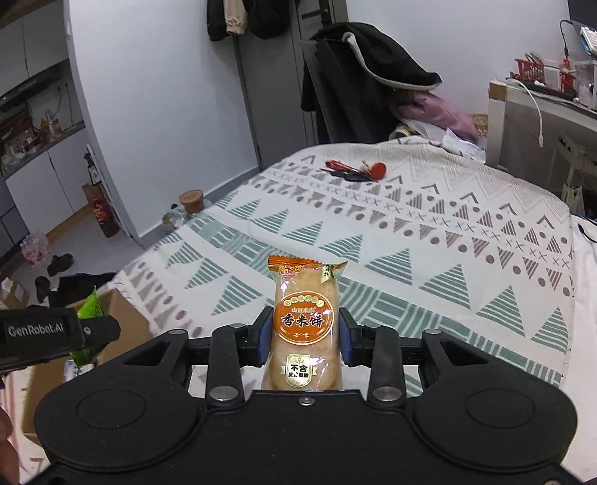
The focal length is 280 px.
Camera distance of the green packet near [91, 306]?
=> 149 mm
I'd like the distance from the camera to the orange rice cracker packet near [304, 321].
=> 125 mm
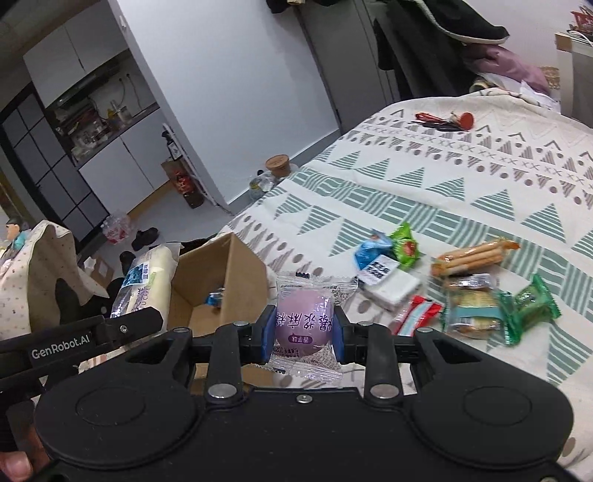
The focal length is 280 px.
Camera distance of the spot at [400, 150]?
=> 527 mm
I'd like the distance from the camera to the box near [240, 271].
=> 321 mm
